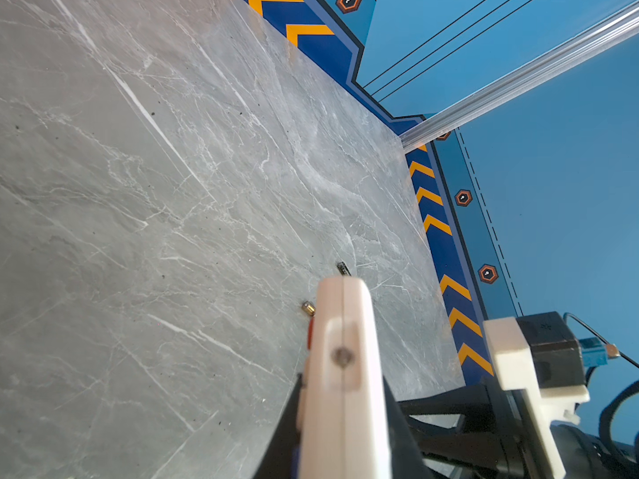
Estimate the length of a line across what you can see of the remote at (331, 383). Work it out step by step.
True size ≈ 1.6 cm
Opposite edges: (302, 383), (382, 383)
Size in pixels = 382 − 302 = 80 px
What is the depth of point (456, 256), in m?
0.806
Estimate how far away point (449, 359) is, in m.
0.652
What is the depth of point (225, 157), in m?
0.326
